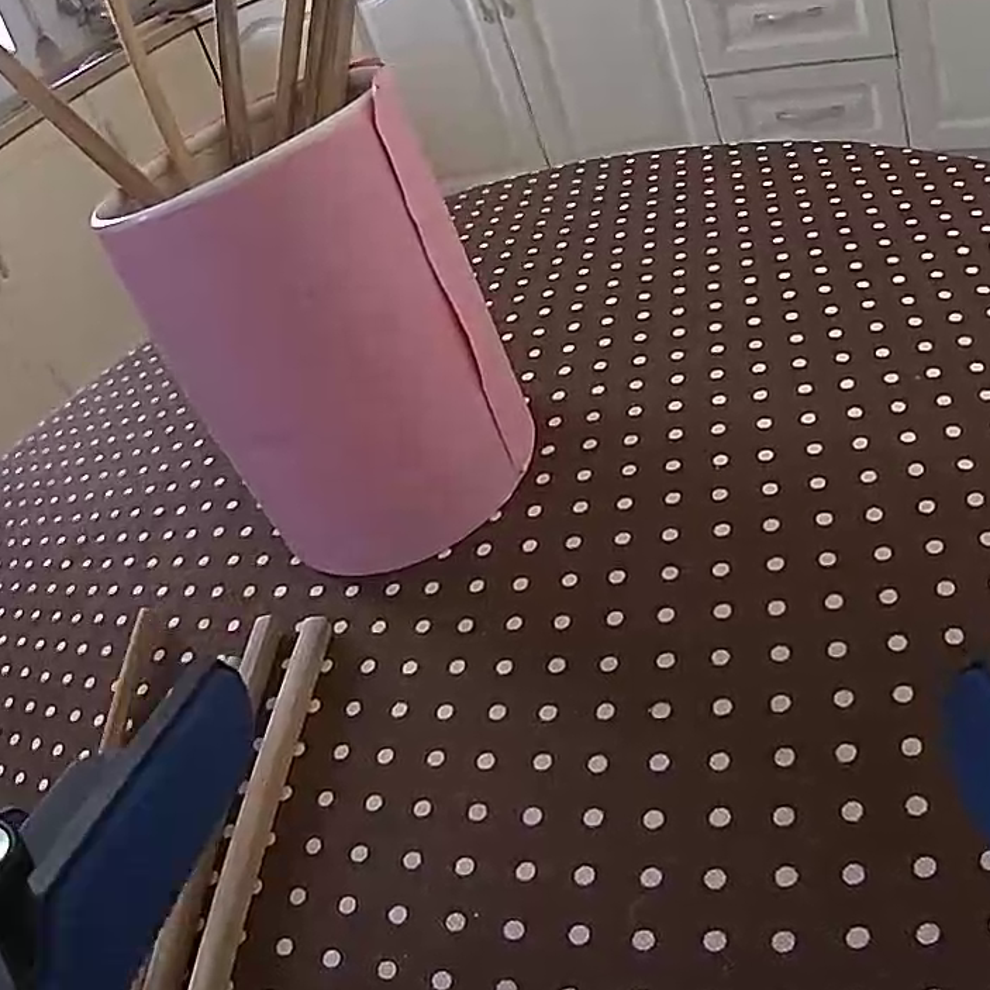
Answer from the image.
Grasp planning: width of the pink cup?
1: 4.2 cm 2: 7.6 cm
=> 2
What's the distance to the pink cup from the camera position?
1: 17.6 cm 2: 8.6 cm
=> 1
